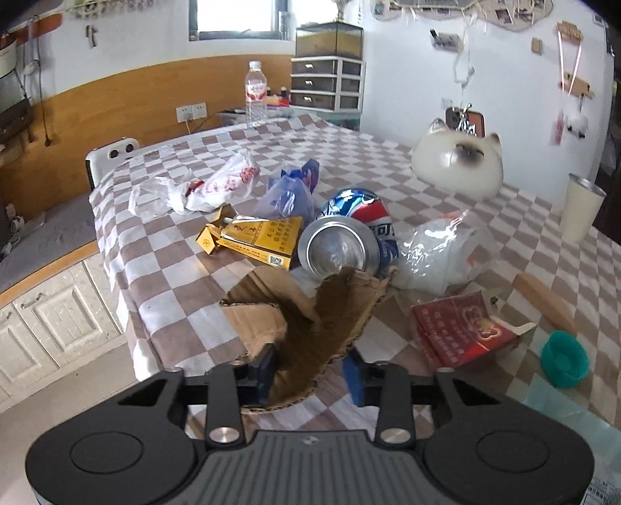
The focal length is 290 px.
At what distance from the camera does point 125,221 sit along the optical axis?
0.334 meters

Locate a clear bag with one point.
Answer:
[438,248]

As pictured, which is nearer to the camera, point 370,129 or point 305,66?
point 305,66

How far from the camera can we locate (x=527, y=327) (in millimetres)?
166

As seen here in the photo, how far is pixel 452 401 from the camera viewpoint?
7.0 cm

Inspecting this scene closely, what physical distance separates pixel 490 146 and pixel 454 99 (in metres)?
0.814

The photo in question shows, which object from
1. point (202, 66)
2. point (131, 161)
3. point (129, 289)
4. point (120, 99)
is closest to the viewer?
point (129, 289)

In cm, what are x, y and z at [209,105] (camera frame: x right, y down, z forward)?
(-53.9, -95.9, 128.1)

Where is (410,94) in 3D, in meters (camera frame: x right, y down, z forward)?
(0.459, -0.858, 1.058)

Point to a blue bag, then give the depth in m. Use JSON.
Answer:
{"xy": [291, 190], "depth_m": 0.268}

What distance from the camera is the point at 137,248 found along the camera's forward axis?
282 mm

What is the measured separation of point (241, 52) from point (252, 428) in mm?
1765

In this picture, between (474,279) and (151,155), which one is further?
(151,155)

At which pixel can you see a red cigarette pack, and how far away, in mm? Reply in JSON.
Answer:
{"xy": [465, 330], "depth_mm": 172}

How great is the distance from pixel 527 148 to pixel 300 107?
1093mm

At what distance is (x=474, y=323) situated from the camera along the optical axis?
0.576 ft

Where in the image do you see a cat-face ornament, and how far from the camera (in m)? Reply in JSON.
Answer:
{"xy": [458, 163], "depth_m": 0.401}

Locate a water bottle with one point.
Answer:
[255, 93]

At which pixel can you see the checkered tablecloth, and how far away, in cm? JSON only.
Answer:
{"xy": [349, 155], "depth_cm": 56.3}

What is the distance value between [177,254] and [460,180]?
0.430m

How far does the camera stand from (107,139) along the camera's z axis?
1.011 meters

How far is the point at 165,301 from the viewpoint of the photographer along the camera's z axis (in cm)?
22.0

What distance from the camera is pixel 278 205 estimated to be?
27.0cm
